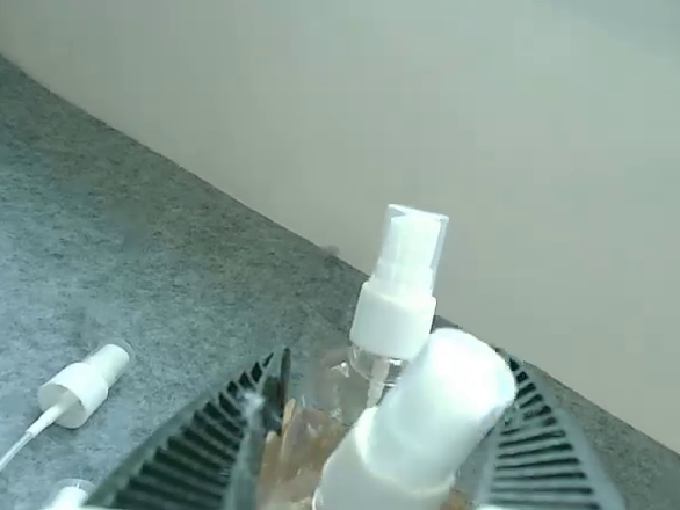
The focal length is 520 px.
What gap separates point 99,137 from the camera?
17.93 inches

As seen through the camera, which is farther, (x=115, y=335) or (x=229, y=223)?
(x=229, y=223)

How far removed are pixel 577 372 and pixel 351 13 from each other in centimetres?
27.4

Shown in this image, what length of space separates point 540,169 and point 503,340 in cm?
11.8

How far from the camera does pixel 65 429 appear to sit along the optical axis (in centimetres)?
22.0

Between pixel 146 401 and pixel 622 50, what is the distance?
295 mm

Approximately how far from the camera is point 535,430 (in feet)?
0.304

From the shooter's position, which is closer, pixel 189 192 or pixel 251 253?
pixel 251 253

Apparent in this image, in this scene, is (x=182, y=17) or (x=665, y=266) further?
(x=182, y=17)

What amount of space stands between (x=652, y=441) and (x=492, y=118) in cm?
22.2

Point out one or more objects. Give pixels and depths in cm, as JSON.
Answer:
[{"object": "pale wall", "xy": [422, 87], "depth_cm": 33.2}]

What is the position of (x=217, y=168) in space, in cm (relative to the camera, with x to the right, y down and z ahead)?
(-10.2, -7.2, 43.7)

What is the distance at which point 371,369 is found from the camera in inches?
5.66

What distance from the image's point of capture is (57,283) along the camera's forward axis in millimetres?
291

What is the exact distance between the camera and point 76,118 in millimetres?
474

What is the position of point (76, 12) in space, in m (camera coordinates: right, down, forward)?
(-0.232, -0.214, 0.464)

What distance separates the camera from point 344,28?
1.137ft

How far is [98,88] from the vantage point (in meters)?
0.478
